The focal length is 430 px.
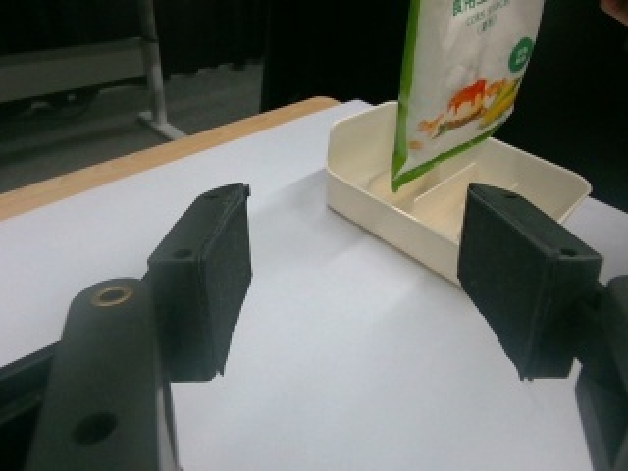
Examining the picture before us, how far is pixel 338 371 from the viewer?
312 millimetres

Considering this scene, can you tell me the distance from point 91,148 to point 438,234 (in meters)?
1.769

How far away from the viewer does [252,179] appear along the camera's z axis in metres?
0.508

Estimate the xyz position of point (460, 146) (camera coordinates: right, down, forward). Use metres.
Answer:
(0.128, -0.078, 0.367)

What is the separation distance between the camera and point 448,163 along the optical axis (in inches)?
19.04

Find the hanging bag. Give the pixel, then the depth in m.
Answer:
[464, 67], 0.297 m

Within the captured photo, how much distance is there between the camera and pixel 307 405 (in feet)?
0.950

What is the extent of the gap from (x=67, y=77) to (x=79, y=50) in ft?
0.359

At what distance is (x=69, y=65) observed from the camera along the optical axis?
5.170 ft

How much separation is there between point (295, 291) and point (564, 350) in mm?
299

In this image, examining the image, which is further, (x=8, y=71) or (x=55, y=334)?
(x=8, y=71)

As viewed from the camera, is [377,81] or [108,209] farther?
[377,81]

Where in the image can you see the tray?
[354, 185]

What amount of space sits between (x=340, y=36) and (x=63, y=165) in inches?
44.79

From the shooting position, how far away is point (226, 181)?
499 millimetres

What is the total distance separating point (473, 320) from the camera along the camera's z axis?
0.367 m

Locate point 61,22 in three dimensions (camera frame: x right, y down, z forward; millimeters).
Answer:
(-1059, -896, 1820)

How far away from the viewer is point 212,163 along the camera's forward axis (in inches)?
20.74

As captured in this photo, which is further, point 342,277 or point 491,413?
point 342,277
